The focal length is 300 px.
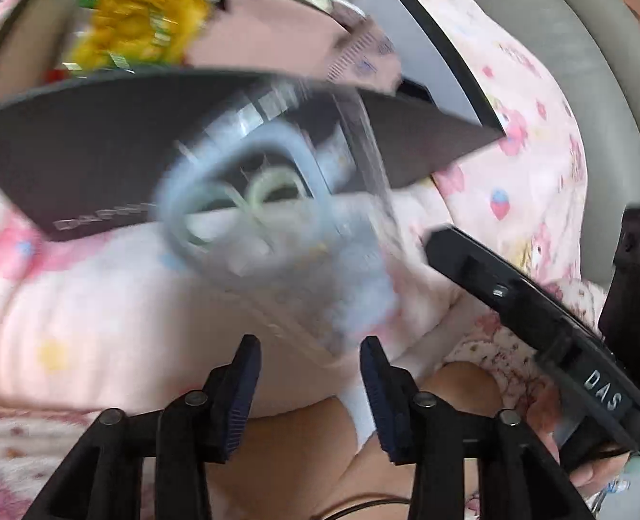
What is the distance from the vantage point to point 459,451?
0.055m

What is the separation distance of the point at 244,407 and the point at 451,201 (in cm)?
25.3

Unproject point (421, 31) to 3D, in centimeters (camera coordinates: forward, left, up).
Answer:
(19.3, -9.3, 20.5)

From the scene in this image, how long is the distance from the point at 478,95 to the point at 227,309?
239mm

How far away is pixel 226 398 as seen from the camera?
79mm

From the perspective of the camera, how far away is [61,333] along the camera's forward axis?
0.108 meters

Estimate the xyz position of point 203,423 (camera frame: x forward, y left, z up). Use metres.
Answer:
(0.069, 0.032, -0.046)

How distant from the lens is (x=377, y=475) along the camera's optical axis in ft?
0.582

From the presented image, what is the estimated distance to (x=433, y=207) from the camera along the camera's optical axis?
0.261 meters

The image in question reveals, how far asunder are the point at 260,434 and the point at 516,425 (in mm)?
147

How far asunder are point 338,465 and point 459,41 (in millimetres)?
499

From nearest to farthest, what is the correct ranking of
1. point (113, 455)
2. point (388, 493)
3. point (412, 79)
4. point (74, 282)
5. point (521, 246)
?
1. point (113, 455)
2. point (74, 282)
3. point (388, 493)
4. point (412, 79)
5. point (521, 246)

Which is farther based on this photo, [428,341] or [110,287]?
[428,341]

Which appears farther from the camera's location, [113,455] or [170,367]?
[170,367]

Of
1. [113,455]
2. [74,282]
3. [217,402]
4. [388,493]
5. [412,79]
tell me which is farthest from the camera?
[412,79]

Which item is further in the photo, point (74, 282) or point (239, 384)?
point (74, 282)

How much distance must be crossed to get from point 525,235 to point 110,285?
15.06 inches

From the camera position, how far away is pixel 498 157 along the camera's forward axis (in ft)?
0.891

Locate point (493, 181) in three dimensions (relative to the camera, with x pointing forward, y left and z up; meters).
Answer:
(0.270, -0.187, 0.086)

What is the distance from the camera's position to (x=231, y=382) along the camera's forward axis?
87 millimetres

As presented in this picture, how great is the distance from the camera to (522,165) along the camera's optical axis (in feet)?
0.900

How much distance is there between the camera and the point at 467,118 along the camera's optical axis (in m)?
0.191

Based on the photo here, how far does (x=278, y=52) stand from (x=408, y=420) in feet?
0.640
